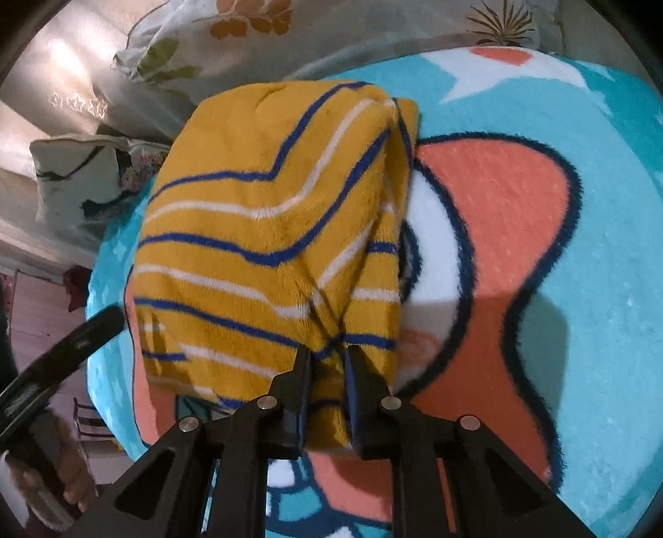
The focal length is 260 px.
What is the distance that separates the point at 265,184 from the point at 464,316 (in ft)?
0.393

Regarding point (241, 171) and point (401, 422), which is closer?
point (401, 422)

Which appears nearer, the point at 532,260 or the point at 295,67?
the point at 532,260

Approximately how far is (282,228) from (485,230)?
103mm

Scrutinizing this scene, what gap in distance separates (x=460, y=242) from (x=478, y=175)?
0.146 ft

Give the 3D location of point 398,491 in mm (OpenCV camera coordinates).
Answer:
(16, 53, 43)

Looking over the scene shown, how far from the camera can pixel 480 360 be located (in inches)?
4.02

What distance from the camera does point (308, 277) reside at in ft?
0.369

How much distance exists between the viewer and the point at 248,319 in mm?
118

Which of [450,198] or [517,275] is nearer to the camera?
[517,275]

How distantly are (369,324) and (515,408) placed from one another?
86 millimetres

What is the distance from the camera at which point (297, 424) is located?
0.220ft

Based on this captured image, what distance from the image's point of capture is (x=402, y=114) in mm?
137

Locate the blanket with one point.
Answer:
(584,249)

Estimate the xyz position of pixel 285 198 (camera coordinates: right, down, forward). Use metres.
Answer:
(-0.022, -0.035, 0.121)

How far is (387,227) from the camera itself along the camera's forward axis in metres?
0.116

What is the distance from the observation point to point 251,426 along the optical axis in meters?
0.061

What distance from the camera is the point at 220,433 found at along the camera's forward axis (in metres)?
0.062
